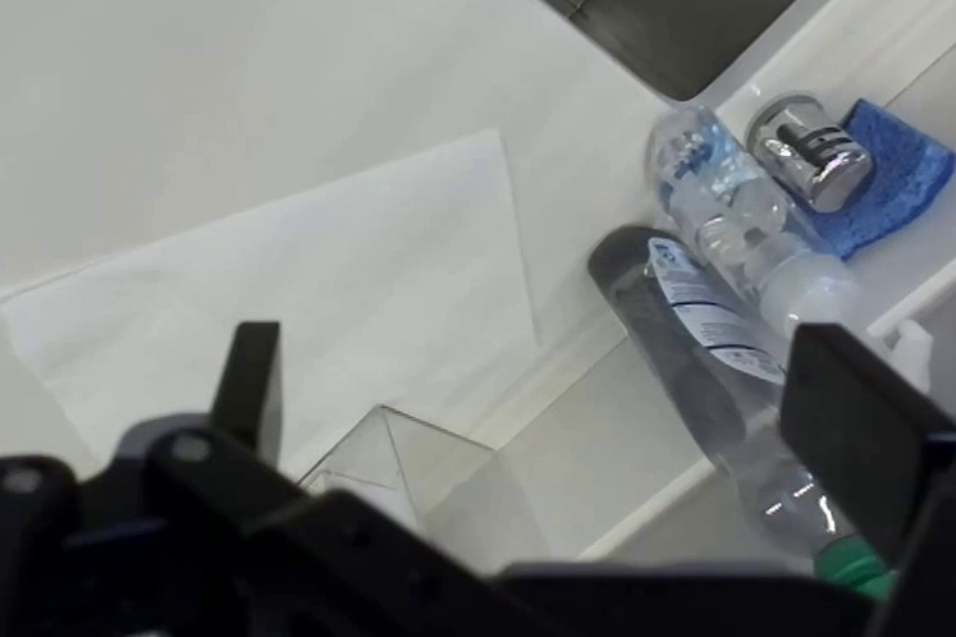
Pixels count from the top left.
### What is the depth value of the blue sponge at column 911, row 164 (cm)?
49.0

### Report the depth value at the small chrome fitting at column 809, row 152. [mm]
495

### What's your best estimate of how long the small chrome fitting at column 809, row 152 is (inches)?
2.6

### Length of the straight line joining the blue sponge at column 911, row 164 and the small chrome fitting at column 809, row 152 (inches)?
2.0

